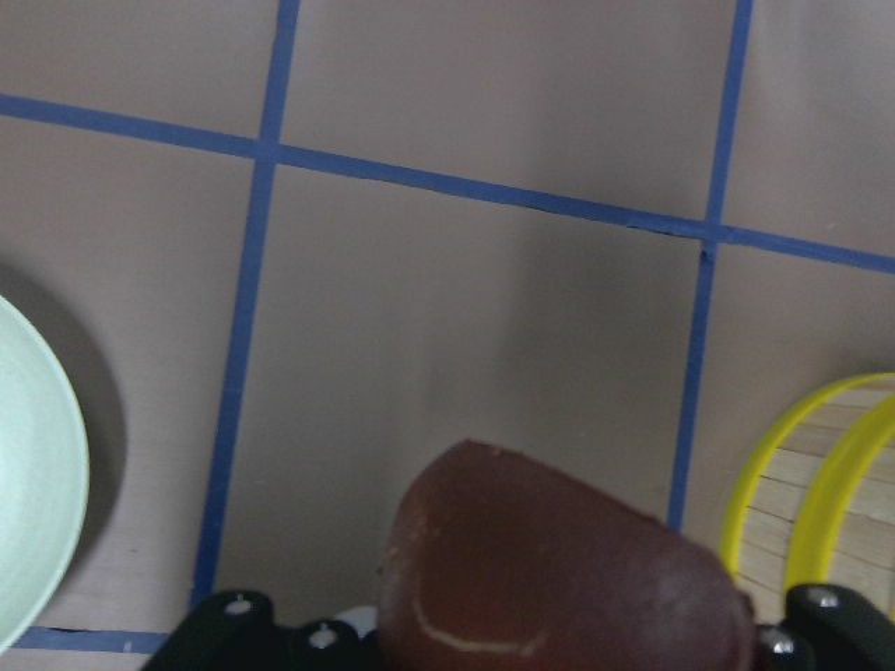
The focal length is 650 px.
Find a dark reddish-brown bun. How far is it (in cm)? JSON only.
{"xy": [518, 569], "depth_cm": 12.2}
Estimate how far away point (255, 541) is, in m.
0.32
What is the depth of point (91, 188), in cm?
30.4
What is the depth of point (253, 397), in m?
0.32
